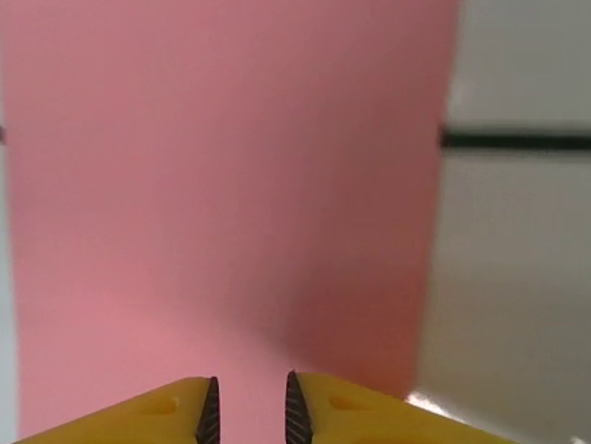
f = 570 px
camera range to the spot at pixel (65, 333) (m): 0.131
the spot at pixel (465, 285) range from camera (m): 0.095
nearer the camera, the spot at pixel (286, 238) or the spot at pixel (412, 433): spot at pixel (412, 433)
greater camera distance (the spot at pixel (183, 310), the spot at pixel (538, 301)): spot at pixel (183, 310)
estimated depth of the spot at pixel (305, 314) (m): 0.107
spatial distance the spot at pixel (65, 333) to the spot at pixel (183, 310) (m): 0.036
est. distance the spot at pixel (412, 433) to the spot at pixel (538, 301) (m): 0.033
